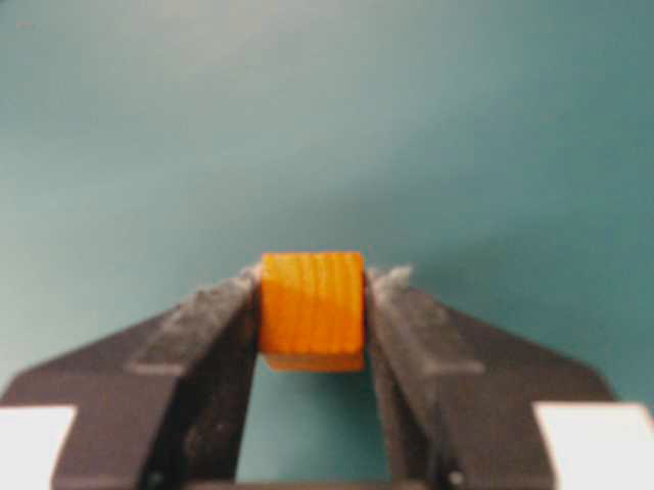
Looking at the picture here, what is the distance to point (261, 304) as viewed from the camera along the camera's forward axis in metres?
0.14

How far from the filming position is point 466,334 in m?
0.10

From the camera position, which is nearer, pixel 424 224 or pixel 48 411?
pixel 48 411

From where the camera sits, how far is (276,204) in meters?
0.17

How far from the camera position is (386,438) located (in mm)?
128

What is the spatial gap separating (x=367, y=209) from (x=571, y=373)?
9.0 centimetres

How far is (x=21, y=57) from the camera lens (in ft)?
0.61

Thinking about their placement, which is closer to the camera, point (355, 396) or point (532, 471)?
point (532, 471)

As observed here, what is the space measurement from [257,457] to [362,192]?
7.1 centimetres

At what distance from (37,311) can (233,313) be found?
6.8cm

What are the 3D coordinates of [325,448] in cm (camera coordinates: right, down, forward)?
(0.1, 4.6, 15.6)

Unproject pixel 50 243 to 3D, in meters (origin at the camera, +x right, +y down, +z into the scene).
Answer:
(-0.069, -0.003, 0.169)

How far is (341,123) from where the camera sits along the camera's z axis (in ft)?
0.58

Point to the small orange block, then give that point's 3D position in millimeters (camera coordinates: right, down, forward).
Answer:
[312,308], at (-2, 11, 138)

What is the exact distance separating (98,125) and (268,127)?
4.6 centimetres

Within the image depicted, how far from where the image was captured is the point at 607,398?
0.267ft

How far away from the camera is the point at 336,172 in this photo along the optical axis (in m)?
0.17
